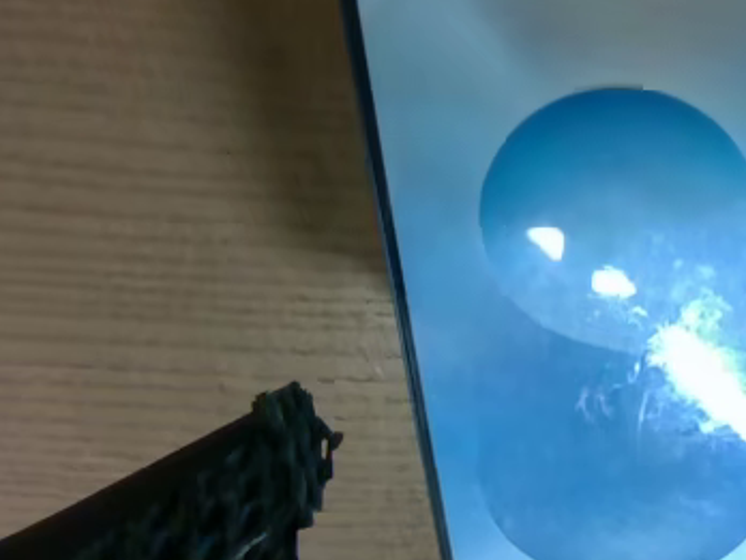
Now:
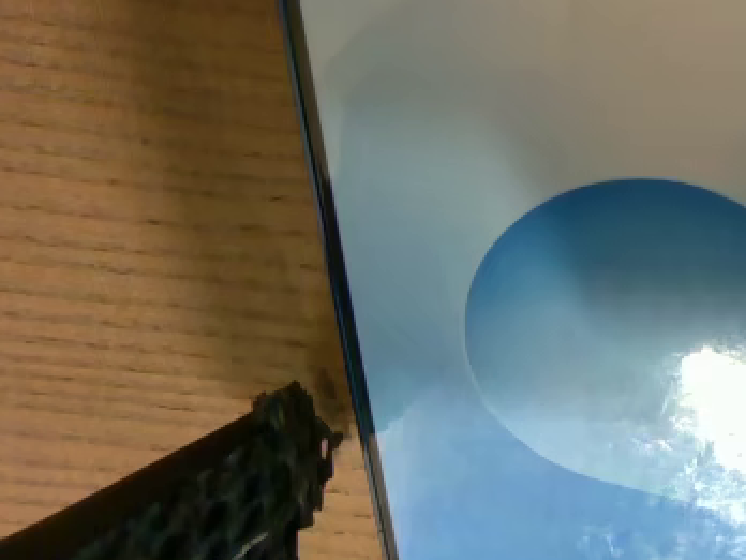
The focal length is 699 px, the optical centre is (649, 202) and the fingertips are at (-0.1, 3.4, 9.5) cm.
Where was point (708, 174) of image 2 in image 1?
[662, 82]
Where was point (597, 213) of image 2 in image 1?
[580, 117]
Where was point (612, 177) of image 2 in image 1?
[590, 86]
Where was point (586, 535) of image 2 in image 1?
[582, 396]
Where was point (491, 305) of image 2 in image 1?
[501, 197]
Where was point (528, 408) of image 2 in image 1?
[531, 285]
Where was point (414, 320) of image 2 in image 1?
[442, 213]
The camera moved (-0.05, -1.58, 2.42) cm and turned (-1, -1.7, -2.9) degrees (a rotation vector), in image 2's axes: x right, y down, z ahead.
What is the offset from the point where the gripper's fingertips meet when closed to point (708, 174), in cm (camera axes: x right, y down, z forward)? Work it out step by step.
Match in image 1: (662, 82)
Lens distortion: small
Corrected for the turn = (662, 82) rotated by (1, 1.7, 2.9) degrees = (689, 71)
Parallax in y = 71 − 174 = -103 px
Pixels from centre = 71 − 202 = -131 px
Depth = (focal length × move down − pixels from centre × move ahead) / parallax = (699 × (-1.58) − (-131) × 2.42) / (-103) = (-1104.42 − (-317.02)) / (-103) = -787.4 / (-103) = 7.6 cm
Right of the camera = (x − centre x) × depth / focal length = (708 − 649) × 7.6 / 699 = 0.6 cm
Down from the camera = (y − centre y) × depth / focal length = (174 − 202) × 7.6 / 699 = -0.3 cm
From the fingertips = (right, down, depth) − fingertips = (0.6, -0.3, 7.6) − (-0.1, 3.4, 9.5) = (0.7, -3.7, -1.9) cm
If I closed now, would that point be between the fingertips? no
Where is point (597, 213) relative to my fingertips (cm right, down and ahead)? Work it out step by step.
Match in image 1: (580, 117)
Lens distortion: small
Corrected for the turn = (580, 117) rotated by (1, 1.7, 2.9) degrees = (605, 102)
Parallax in y = 102 − 213 = -111 px
Pixels from centre = 102 − 202 = -100 px
Depth = (focal length × move down − pixels from centre × move ahead) / parallax = (699 × (-1.58) − (-100) × 2.42) / (-111) = (-1104.42 − (-242)) / (-111) = -862.42 / (-111) = 7.8 cm
Right of the camera = (x − centre x) × depth / focal length = (597 − 649) × 7.8 / 699 = -0.6 cm
Down from the camera = (y − centre y) × depth / focal length = (213 − 202) × 7.8 / 699 = 0.1 cm
From the fingertips = (right, down, depth) − fingertips = (-0.6, 0.1, 7.8) − (-0.1, 3.4, 9.5) = (-0.5, -3.3, -1.7) cm
If I closed now, would that point be between the fingertips? no
